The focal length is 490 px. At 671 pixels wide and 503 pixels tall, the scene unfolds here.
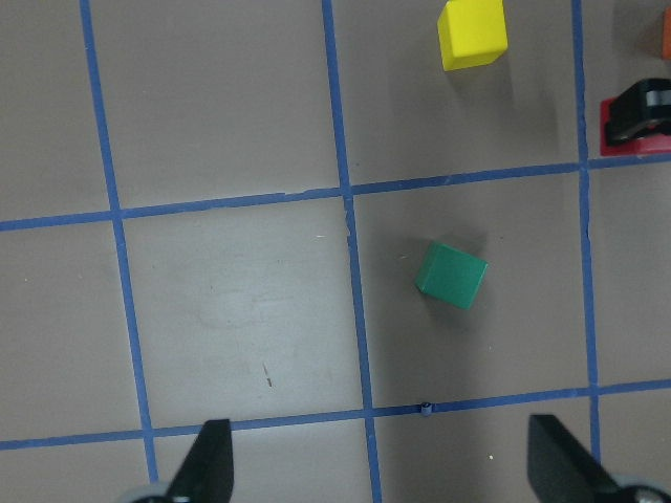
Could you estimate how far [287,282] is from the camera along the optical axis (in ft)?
1.66

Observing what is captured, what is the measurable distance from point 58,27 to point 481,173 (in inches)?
17.59

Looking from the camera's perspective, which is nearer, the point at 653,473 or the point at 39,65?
the point at 39,65

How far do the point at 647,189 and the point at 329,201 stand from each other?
0.32m

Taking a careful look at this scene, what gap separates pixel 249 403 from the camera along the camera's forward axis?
0.52 metres

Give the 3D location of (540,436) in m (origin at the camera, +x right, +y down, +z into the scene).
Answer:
(0.056, 0.051, 0.135)

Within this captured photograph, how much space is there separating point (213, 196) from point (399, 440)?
325 mm

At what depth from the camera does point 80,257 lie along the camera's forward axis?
19.88 inches

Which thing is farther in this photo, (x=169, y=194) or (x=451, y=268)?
(x=169, y=194)

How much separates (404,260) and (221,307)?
0.20 metres

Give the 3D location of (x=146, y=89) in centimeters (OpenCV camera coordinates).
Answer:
(-19.2, -16.4, 48.6)

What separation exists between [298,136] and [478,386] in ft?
1.05

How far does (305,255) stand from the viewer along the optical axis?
19.78 inches

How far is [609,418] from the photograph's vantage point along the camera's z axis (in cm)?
51.8

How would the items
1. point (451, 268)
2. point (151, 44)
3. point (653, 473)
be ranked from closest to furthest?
point (451, 268), point (151, 44), point (653, 473)

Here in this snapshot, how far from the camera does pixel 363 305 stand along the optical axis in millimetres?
507

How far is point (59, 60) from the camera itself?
483 millimetres

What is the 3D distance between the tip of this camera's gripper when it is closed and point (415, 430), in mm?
391

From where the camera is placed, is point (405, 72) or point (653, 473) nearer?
point (405, 72)

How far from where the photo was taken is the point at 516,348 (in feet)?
1.68

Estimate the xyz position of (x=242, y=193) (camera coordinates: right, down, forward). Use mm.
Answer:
(-97, -61, 496)

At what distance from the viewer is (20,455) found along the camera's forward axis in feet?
1.74

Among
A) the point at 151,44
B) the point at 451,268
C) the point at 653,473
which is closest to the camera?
the point at 451,268

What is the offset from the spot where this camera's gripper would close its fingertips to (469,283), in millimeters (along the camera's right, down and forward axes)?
(109, -30, 291)

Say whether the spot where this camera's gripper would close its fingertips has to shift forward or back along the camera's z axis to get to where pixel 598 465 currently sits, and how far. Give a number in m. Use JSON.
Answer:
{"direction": "back", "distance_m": 0.046}

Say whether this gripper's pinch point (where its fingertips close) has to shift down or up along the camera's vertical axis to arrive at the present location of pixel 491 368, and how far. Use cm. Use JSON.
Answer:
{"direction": "down", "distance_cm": 6.4}

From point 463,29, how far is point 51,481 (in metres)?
0.63
